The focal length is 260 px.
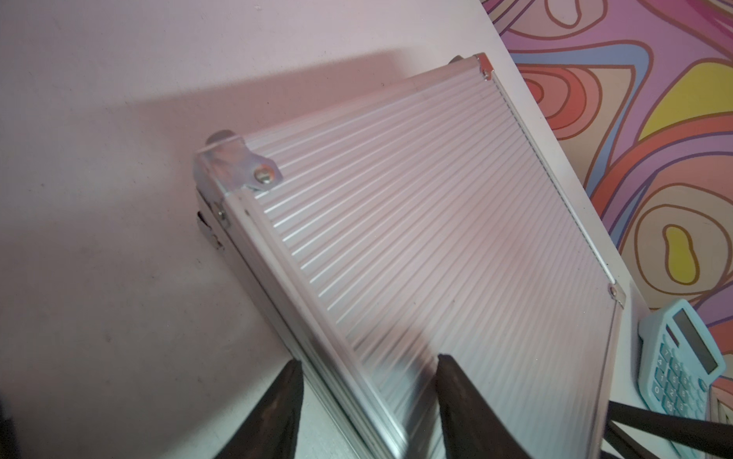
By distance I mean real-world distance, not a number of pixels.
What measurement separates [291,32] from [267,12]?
0.019 meters

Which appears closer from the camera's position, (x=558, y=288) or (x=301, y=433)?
(x=301, y=433)

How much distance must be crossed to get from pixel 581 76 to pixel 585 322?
1.315 feet

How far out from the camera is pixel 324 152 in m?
0.099

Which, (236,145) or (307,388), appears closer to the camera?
(236,145)

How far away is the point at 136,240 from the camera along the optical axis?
0.112 metres

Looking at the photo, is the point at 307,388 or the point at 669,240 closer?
the point at 307,388

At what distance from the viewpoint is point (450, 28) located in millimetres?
318

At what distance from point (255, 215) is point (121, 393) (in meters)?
0.088

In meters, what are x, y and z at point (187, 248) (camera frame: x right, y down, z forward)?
(-0.083, 0.008, 0.121)

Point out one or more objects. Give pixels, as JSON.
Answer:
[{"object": "blue calculator", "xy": [677, 360]}]

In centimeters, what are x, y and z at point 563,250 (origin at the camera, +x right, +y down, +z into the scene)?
(13.4, 1.4, 17.9)

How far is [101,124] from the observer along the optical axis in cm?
11.6

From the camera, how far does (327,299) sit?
83 millimetres

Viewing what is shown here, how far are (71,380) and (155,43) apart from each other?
0.495 ft

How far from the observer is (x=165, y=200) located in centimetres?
12.1

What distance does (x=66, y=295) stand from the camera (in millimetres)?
97

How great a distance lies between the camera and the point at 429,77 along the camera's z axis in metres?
0.151
